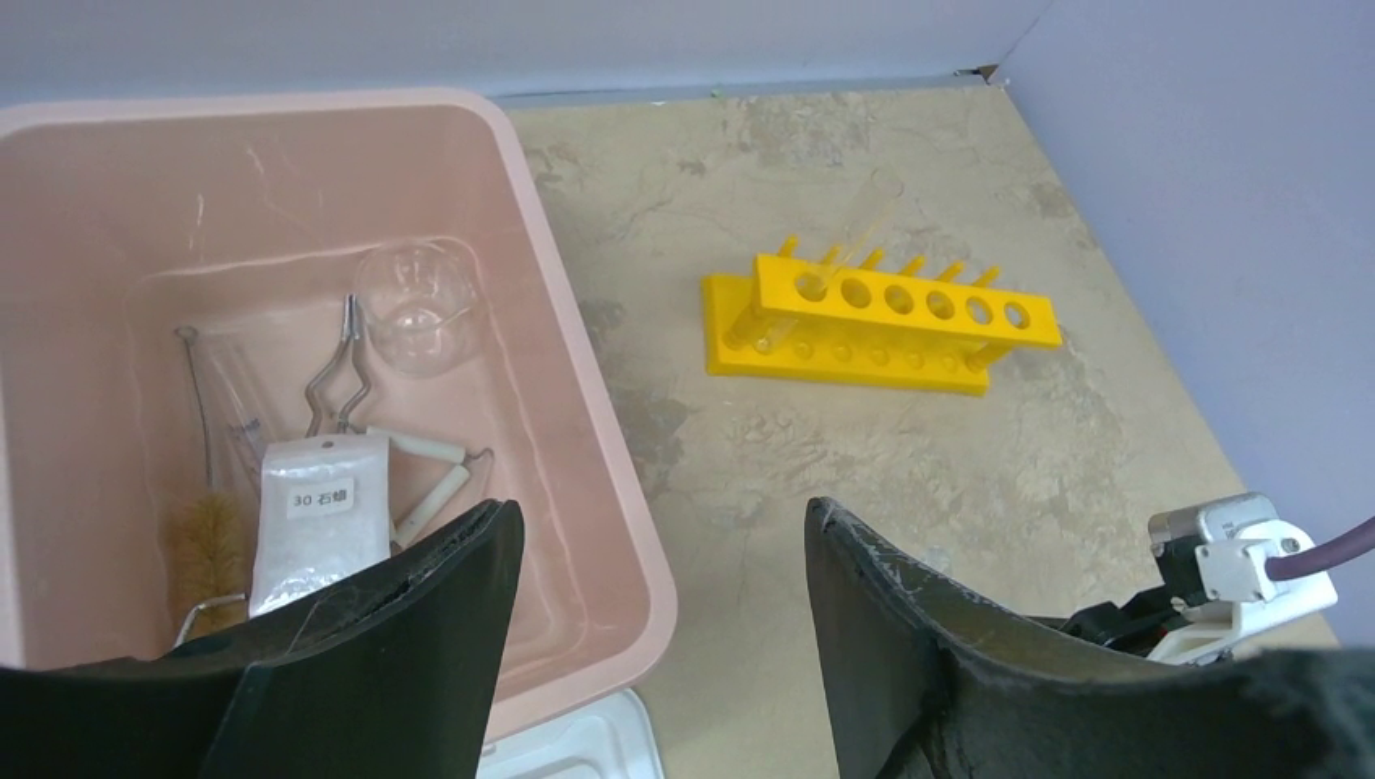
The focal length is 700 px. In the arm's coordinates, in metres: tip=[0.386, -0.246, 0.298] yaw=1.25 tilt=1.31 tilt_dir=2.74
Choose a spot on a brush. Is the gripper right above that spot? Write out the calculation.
Brush: at (211, 544)
Where the gripper would land: (533, 654)
Error right in the picture ≈ -0.158 m
Error up in the picture ≈ 0.040 m
Picture right, in the arm's axes = (cos(yaw), sin(yaw)) = (cos(1.25), sin(1.25)) = (0.315, 0.949)
Picture up, in the arm's axes = (-sin(yaw), cos(yaw)) = (-0.949, 0.315)
Move = error right × picture right + error up × picture up = -0.158 × (0.315, 0.949) + 0.040 × (-0.949, 0.315) = (-0.088, -0.137) m
New position = tip + move = (0.386, -0.246) + (-0.088, -0.137) = (0.298, -0.383) m
Distance to move = √((-0.088)² + (-0.137)²) = 0.163 m
Lined up (within 0.02 m)? 0.163 ≥ 0.02, so no
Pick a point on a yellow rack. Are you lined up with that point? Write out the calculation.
Yellow rack: at (884, 317)
Where the gripper would land: (533, 654)
Error right in the picture ≈ 0.188 m
Error up in the picture ≈ 0.199 m
Picture right, in the arm's axes = (cos(yaw), sin(yaw)) = (cos(1.25), sin(1.25)) = (0.315, 0.949)
Picture up, in the arm's axes = (-sin(yaw), cos(yaw)) = (-0.949, 0.315)
Move = error right × picture right + error up × picture up = 0.188 × (0.315, 0.949) + 0.199 × (-0.949, 0.315) = (-0.130, 0.241) m
New position = tip + move = (0.386, -0.246) + (-0.130, 0.241) = (0.256, -0.005) m
Distance to move = √((-0.130)² + 0.241²) = 0.274 m
Lined up (within 0.02 m)? 0.274 ≥ 0.02, so no
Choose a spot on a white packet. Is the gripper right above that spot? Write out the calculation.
White packet: at (320, 520)
Where the gripper would land: (533, 654)
Error right in the picture ≈ -0.110 m
Error up in the picture ≈ 0.052 m
Picture right, in the arm's axes = (cos(yaw), sin(yaw)) = (cos(1.25), sin(1.25)) = (0.315, 0.949)
Picture up, in the arm's axes = (-sin(yaw), cos(yaw)) = (-0.949, 0.315)
Move = error right × picture right + error up × picture up = -0.110 × (0.315, 0.949) + 0.052 × (-0.949, 0.315) = (-0.084, -0.088) m
New position = tip + move = (0.386, -0.246) + (-0.084, -0.088) = (0.302, -0.334) m
Distance to move = √((-0.084)² + (-0.088)²) = 0.122 m
Lined up (within 0.02 m)? 0.122 ≥ 0.02, so no
